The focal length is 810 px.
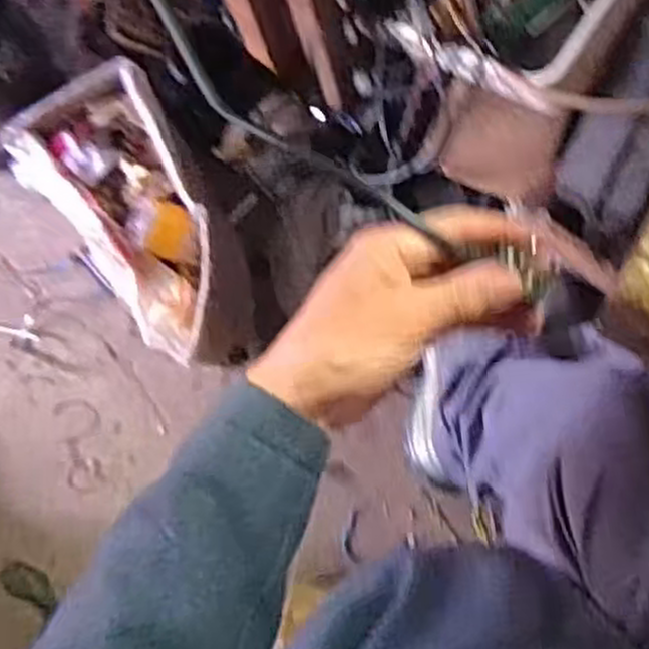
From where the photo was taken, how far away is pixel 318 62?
994mm

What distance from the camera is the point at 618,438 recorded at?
463mm

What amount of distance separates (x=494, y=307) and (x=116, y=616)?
213 millimetres

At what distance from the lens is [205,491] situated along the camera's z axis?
0.388 m

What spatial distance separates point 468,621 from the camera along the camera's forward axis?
51.3 cm

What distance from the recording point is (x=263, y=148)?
1075mm

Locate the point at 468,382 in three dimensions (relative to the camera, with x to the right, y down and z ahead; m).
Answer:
(0.144, 0.053, 0.794)

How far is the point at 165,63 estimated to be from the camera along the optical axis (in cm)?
119.7

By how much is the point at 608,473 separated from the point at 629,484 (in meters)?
0.015

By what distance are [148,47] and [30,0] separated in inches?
8.00

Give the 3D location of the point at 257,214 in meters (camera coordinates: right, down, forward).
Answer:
(-0.085, -0.155, 1.102)

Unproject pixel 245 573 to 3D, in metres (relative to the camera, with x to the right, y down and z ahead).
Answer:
(-0.032, 0.108, 0.392)

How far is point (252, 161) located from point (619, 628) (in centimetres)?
77.8

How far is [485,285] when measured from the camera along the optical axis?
0.391 m

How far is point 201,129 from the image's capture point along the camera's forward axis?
1.243 metres

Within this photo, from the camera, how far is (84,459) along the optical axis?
1127 millimetres

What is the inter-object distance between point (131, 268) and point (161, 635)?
68.2 centimetres
